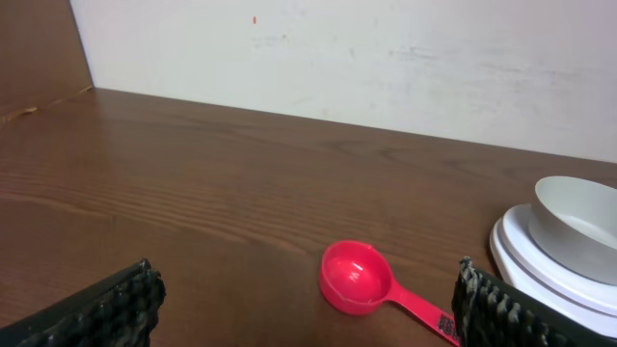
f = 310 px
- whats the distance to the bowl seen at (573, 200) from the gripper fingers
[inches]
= 14.8
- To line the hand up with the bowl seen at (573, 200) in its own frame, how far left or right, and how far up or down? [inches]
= right 11.3 / down 4.1
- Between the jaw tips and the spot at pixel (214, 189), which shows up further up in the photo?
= the spot at pixel (214, 189)
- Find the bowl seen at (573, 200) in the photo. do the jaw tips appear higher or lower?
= lower
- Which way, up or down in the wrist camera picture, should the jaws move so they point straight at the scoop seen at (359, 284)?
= down
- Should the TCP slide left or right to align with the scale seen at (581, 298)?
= right
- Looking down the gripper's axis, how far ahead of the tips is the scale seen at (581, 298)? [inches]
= 4.8
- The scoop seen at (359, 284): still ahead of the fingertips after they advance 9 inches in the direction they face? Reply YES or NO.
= NO
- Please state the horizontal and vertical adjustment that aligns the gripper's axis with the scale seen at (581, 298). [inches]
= right 9.1 / down 5.5
